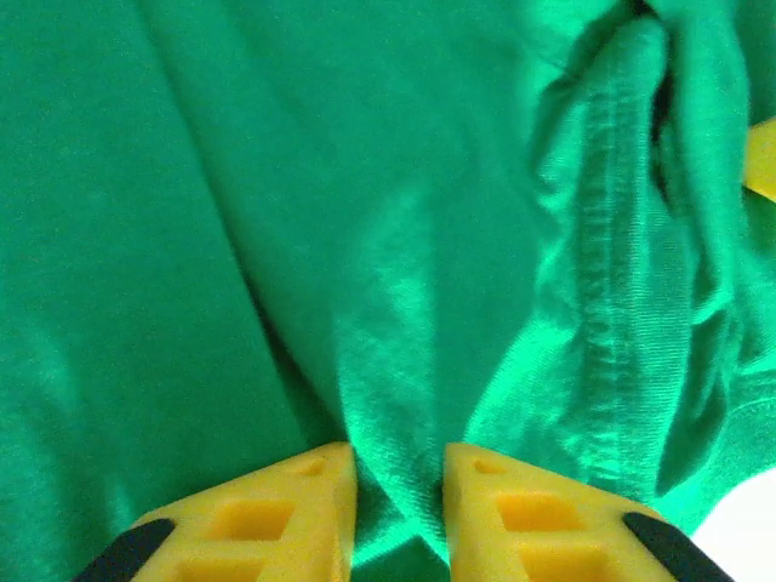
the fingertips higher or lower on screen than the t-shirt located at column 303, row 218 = lower
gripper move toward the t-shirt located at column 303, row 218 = 0.017 metres left, 0.046 metres up, 0.014 metres forward
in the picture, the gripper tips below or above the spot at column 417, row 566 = above
